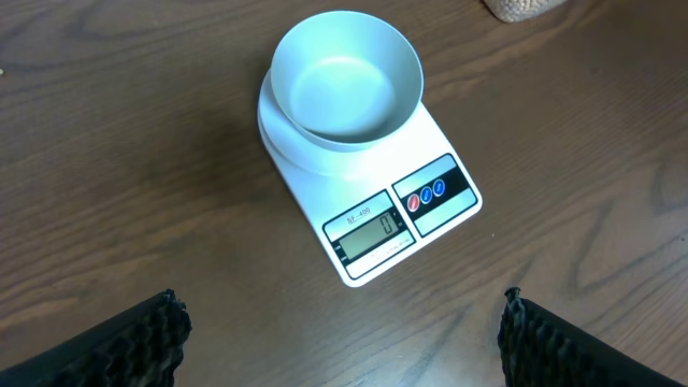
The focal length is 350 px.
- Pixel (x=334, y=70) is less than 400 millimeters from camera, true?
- yep
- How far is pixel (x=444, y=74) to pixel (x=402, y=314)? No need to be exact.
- Around 254 millimeters, point to point.
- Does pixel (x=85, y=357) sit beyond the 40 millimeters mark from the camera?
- yep
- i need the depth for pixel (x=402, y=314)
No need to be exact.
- It's 309 millimeters away.
